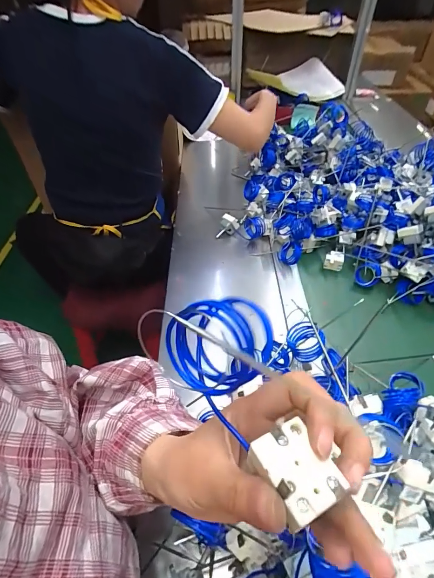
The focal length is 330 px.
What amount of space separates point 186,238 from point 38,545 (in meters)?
0.626

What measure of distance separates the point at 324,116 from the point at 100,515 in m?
1.051

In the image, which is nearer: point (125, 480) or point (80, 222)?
point (125, 480)

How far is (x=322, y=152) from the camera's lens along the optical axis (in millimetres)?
893

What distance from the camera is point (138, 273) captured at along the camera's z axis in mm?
844

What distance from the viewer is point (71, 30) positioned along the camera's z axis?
1.830 ft

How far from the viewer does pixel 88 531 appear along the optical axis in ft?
0.731

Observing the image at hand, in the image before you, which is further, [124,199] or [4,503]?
[124,199]

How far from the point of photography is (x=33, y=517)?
0.192 meters

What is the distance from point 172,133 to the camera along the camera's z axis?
2.631 feet

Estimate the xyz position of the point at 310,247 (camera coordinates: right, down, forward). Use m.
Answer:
(0.202, -0.090, 0.703)

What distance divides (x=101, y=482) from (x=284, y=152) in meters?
0.894

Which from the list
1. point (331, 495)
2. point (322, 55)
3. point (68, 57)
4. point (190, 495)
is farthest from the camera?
point (322, 55)

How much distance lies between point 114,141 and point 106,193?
4.45 inches

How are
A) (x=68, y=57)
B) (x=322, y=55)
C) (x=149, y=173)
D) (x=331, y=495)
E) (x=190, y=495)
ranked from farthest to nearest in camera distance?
(x=322, y=55) > (x=149, y=173) > (x=68, y=57) > (x=190, y=495) > (x=331, y=495)

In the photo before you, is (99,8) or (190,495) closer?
(190,495)

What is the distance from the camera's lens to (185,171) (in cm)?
121.9

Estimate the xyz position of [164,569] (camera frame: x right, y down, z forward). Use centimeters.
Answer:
(-5.7, 30.8, 35.9)

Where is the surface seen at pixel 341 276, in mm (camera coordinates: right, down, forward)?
(255, -26, 668)

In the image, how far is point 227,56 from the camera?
1.756 metres

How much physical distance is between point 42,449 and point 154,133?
0.685 m

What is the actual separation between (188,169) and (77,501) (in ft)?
3.750

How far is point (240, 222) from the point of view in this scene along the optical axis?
2.406 feet
